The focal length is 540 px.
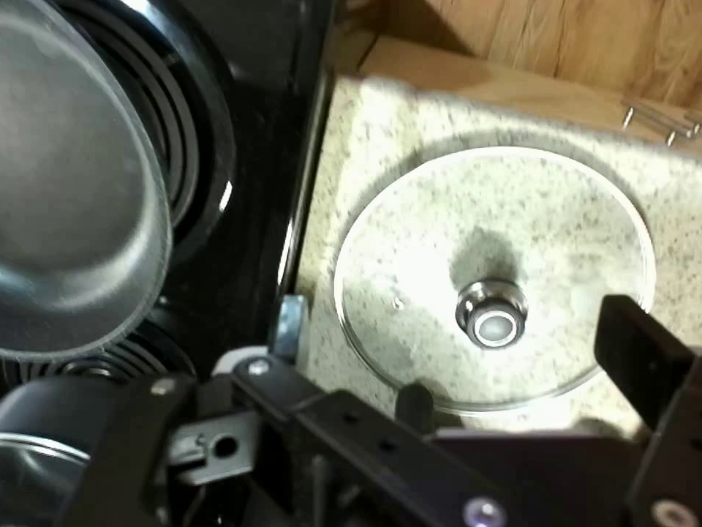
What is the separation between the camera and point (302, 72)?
13.88 inches

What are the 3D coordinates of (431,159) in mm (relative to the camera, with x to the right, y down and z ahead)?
(62, -81, 417)

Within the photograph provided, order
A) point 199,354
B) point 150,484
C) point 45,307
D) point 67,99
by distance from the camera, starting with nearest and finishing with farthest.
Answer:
point 150,484
point 67,99
point 45,307
point 199,354

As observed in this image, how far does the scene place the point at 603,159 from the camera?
1.326 feet

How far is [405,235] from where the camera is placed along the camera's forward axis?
44.9 centimetres

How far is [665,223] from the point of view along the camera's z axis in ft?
1.383

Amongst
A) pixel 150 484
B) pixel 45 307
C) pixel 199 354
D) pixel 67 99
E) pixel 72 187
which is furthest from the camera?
pixel 199 354

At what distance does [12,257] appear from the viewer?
407 mm

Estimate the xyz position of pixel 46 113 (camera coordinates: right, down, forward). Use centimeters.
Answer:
(-19.9, -9.8, 35.3)

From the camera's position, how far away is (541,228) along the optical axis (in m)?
0.434

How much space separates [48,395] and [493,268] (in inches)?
15.17

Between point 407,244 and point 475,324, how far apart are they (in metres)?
0.087

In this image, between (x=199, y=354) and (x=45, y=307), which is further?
(x=199, y=354)

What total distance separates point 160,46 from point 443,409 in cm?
40.0

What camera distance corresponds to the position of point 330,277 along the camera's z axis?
475 millimetres

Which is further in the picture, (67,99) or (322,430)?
(67,99)

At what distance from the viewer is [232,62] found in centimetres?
35.7

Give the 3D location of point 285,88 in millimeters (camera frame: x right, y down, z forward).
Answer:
(-44, -117, 359)

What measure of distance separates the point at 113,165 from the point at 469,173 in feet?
0.846

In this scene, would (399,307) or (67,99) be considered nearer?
(67,99)

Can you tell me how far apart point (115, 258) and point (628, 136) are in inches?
15.20

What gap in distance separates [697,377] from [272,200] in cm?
31.6

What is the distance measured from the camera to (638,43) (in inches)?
44.62
